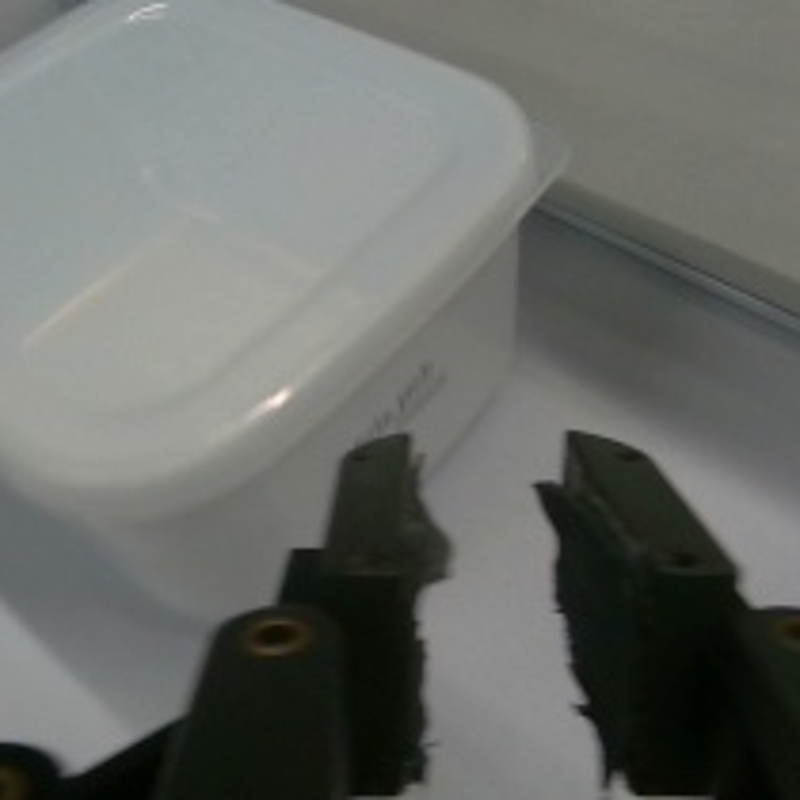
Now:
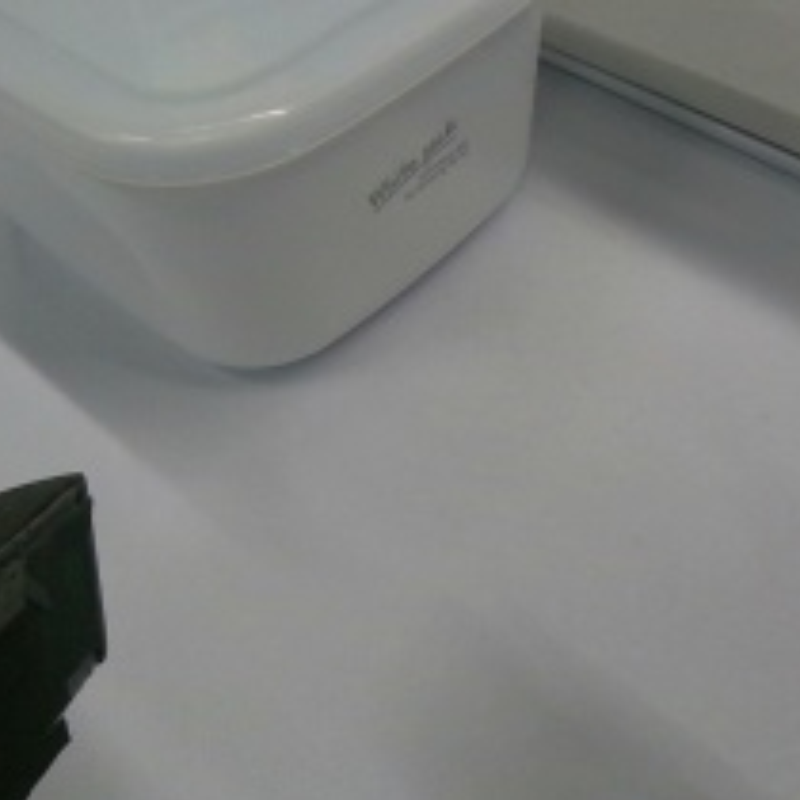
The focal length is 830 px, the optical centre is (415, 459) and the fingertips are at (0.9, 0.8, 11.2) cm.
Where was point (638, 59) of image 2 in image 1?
[632, 216]
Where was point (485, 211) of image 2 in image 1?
[473, 414]
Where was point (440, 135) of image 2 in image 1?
[415, 379]
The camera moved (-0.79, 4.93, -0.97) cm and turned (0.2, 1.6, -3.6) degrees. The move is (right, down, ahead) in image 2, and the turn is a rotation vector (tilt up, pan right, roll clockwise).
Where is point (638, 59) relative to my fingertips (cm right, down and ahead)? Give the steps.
Match in image 1: (632, 216)
Lens distortion: small
Without the rotation = (632, 216) rotated by (-0.2, -1.6, 3.6) degrees = (622, 234)
Parallax in y = 234 − 59 = 175 px
Pixels from centre = 234 − 459 = -225 px
Depth = (focal length × move down − pixels from centre × move ahead) ÷ parallax = (830 × 4.93 − (-225) × (-0.97)) ÷ 175 = (4091.9 − 218.25) ÷ 175 = 3873.65 ÷ 175 = 22.1 cm
Right of the camera ≈ 6.0 cm
Down from the camera ≈ -10.8 cm
Offset = (right, down, depth) − fingertips = (6.0, -10.8, 22.1) − (0.9, 0.8, 11.2) = (5.1, -11.6, 10.9) cm
Is that point where the fingertips would close? no
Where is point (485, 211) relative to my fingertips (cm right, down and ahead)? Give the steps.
Match in image 1: (473, 414)
Lens distortion: small
Without the rotation = (473, 414) rotated by (-0.2, -1.6, 3.6) degrees = (452, 420)
Parallax in y = 420 − 211 = 209 px
Pixels from centre = 420 − 459 = -39 px
Depth = (focal length × move down − pixels from centre × move ahead) ÷ parallax = (830 × 4.93 − (-39) × (-0.97)) ÷ 209 = (4091.9 − 37.83) ÷ 209 = 4054.07 ÷ 209 = 19.4 cm
Right of the camera = (x − centre x) × depth ÷ focal length = (485 − 415) × 19.4 ÷ 830 = 1.6 cm
Down from the camera = (y − centre y) × depth ÷ focal length = (211 − 459) × 19.4 ÷ 830 = -5.8 cm
Offset = (right, down, depth) − fingertips = (1.6, -5.8, 19.4) − (0.9, 0.8, 11.2) = (0.7, -6.6, 8.2) cm
Is that point where the fingertips would close? no
